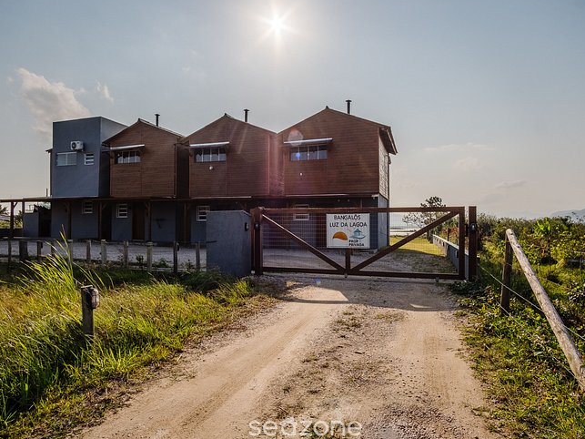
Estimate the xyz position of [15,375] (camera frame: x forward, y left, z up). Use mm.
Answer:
(3971, 3004, -1700)

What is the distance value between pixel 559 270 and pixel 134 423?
41.4ft

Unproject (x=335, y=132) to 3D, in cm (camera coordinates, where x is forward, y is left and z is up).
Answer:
(2128, -258, 519)

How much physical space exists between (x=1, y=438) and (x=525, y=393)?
4.66 meters

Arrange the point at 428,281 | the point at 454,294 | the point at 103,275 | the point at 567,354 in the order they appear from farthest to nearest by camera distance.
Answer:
the point at 103,275
the point at 428,281
the point at 454,294
the point at 567,354

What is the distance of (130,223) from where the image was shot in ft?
84.8

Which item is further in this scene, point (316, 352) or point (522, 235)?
point (522, 235)

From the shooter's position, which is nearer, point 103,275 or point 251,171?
point 103,275

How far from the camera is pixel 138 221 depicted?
2586 cm

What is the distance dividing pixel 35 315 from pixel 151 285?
10.0ft

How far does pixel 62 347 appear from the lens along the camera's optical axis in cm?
456

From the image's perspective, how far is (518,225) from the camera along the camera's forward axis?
23158 millimetres

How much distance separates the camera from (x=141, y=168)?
2544 centimetres

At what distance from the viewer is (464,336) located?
16.8ft

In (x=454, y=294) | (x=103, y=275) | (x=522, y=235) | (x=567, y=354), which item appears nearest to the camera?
(x=567, y=354)

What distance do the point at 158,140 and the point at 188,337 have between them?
22486mm

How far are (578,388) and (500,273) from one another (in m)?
6.77

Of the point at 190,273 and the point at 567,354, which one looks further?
the point at 190,273

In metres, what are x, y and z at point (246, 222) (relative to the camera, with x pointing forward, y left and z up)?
(10.05, 1.29, -0.09)

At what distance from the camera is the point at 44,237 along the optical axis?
93.2ft

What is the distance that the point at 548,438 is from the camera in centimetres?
262

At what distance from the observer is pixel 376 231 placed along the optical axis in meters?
19.3

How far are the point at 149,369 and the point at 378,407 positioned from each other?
2.69 metres
